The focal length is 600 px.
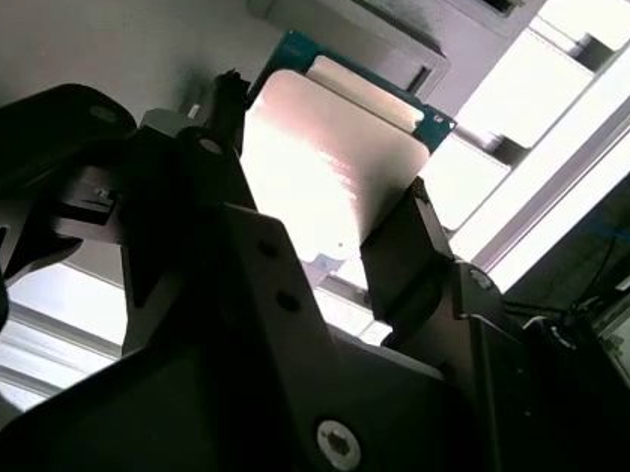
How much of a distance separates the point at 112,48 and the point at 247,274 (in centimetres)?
12.0

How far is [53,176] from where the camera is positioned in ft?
0.310

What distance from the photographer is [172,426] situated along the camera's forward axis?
6.5 centimetres

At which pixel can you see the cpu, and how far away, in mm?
[330, 167], 143 mm

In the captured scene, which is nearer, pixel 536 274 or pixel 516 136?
pixel 516 136

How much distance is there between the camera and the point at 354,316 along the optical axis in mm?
249

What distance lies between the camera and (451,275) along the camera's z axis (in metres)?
0.126

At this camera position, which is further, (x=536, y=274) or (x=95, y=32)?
(x=536, y=274)

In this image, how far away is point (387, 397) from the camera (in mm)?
82

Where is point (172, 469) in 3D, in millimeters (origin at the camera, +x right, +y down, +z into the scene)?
(-15, 24, 61)

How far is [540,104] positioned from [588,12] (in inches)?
1.21

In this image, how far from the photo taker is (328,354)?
77mm

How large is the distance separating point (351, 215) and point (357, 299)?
3.92 inches

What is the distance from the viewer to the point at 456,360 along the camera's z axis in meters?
0.099

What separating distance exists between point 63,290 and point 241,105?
0.139 meters

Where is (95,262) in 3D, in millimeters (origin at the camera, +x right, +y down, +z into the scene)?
(-83, 10, 221)

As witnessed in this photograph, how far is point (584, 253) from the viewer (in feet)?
4.011

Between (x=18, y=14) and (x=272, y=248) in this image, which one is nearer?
(x=272, y=248)
